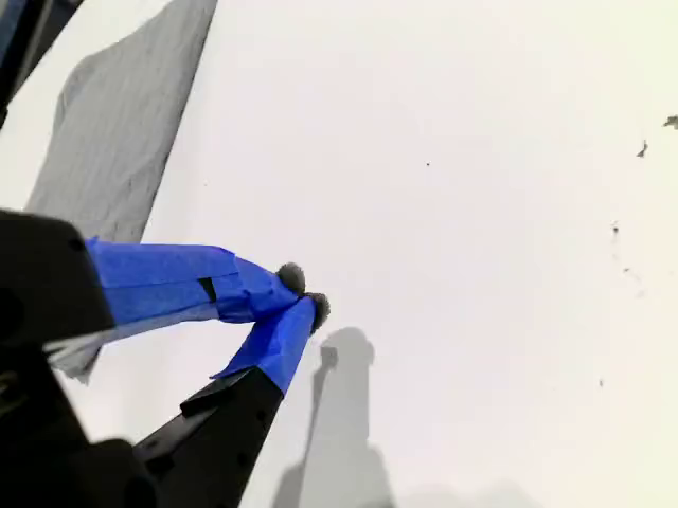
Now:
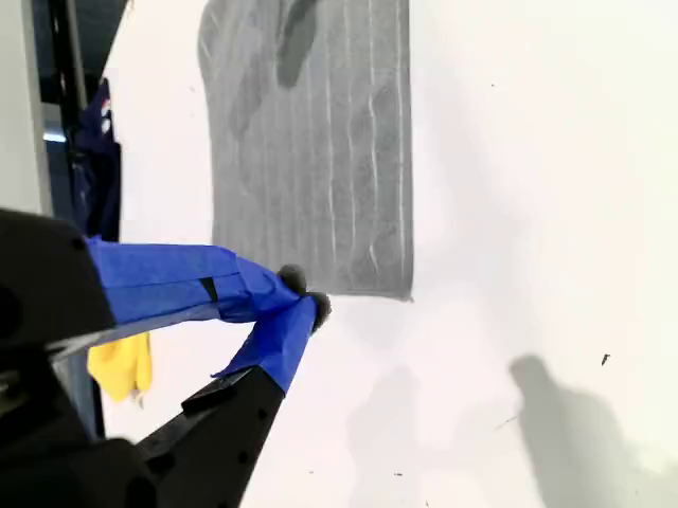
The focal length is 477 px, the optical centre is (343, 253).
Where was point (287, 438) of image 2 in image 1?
out of view
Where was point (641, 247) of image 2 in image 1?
[217, 349]
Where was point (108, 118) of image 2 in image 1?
out of view
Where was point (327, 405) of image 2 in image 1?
out of view
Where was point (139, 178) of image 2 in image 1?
out of view
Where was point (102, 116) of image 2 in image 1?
out of view
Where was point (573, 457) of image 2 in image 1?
out of view
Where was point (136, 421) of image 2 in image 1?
out of view
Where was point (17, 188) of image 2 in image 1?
out of view
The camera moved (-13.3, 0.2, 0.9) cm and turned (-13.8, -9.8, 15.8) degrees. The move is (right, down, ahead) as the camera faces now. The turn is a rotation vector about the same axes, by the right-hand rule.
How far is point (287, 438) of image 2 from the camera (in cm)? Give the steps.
Match in image 1: out of view, so can't triangulate
Estimated depth ≈ 37.6 cm
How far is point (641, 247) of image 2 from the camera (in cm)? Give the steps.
Match in image 1: (217, 349)
Lens distortion: small
With the camera's turn undone = (217, 349) rotated by (13.8, 9.8, -15.8) degrees = (316, 251)
Parallax in x = 316 − 641 = -325 px
Pixels from centre = 316 − 343 = -27 px
Depth = (focal length × move right − pixels from centre × move ahead) ÷ parallax = (477 × (-13.3) − (-27) × 0.9) ÷ (-325) = (-6344.1 − (-24.3)) ÷ (-325) = -6319.8 ÷ (-325) = 19.4 cm
